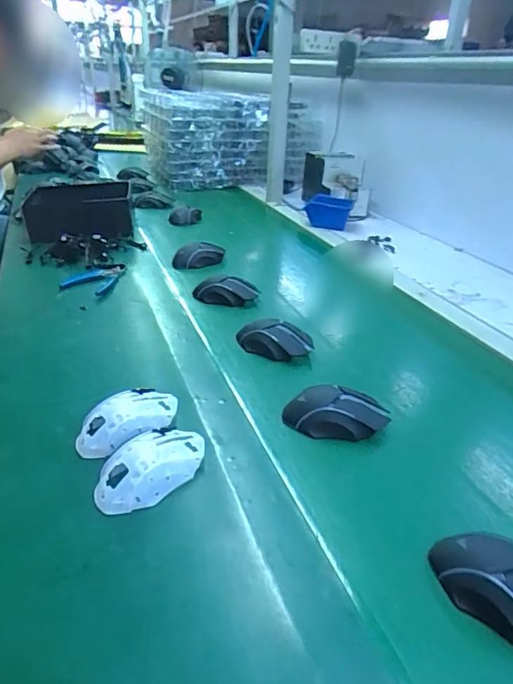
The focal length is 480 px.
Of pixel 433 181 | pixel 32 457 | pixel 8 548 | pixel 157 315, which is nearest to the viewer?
pixel 8 548

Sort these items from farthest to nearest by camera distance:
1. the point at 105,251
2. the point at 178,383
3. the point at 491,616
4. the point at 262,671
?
1. the point at 105,251
2. the point at 178,383
3. the point at 491,616
4. the point at 262,671

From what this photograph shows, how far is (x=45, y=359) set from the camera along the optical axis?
66.2cm

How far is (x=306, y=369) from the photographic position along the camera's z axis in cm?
66.2

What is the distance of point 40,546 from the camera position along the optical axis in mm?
409

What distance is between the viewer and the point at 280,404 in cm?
58.8

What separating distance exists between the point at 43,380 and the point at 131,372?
0.110m

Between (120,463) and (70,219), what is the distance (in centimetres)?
77.4

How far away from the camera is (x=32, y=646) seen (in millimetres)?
338

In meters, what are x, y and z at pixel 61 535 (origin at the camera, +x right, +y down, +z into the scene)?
(-0.170, 0.169, 0.421)

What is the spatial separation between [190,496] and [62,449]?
6.14 inches

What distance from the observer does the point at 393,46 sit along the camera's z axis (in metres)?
1.489

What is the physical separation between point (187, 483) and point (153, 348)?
26.2 centimetres

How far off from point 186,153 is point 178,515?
1.275 meters

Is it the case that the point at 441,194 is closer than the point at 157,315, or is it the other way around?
the point at 157,315

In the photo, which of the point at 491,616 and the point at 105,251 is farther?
the point at 105,251

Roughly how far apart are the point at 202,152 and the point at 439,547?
1379 millimetres

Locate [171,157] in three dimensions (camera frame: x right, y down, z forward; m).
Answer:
(-0.266, -0.574, 1.499)

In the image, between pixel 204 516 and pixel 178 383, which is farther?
pixel 178 383

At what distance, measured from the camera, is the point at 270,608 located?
1.211ft

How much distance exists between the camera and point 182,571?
0.394 metres

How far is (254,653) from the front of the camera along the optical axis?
0.343 metres

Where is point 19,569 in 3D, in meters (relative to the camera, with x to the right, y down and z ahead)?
(-0.191, 0.184, 0.389)
